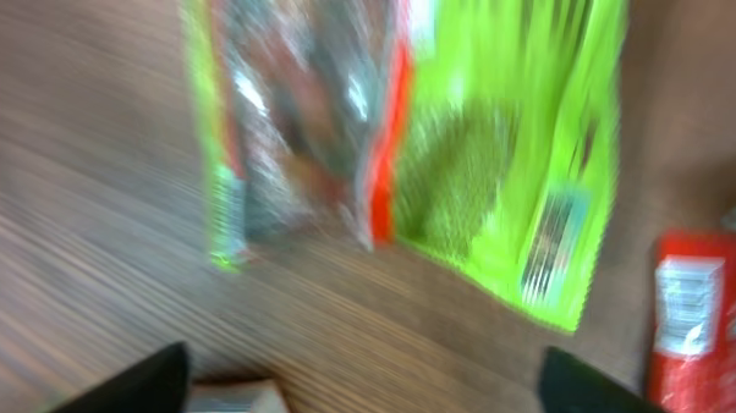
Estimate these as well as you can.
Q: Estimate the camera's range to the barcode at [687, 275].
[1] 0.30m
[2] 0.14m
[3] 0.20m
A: 2
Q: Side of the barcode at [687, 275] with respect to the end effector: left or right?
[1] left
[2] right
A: 2
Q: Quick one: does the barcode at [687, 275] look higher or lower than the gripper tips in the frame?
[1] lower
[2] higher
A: 2
